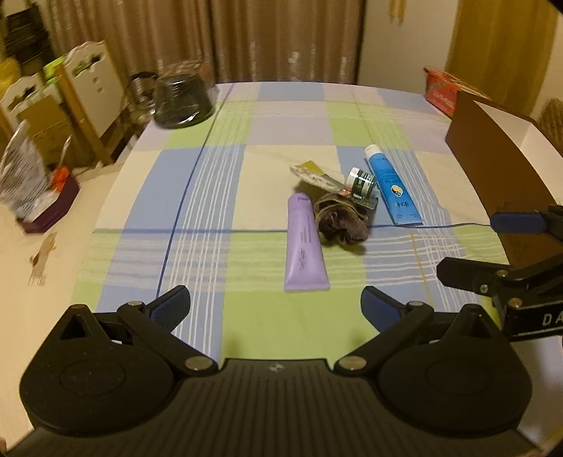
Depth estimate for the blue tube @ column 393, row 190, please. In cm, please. 31.3 cm
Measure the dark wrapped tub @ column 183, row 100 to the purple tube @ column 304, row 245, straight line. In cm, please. 34.3 cm
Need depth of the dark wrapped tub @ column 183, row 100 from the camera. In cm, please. 40.9 cm
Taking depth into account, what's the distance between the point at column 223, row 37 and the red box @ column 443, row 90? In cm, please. 114.3 cm
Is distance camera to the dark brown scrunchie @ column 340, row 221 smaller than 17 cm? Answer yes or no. No
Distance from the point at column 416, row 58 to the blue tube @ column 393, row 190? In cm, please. 72.1 cm
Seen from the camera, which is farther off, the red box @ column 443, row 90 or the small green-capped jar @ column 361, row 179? The red box
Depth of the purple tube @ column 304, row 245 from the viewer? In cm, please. 26.0 cm
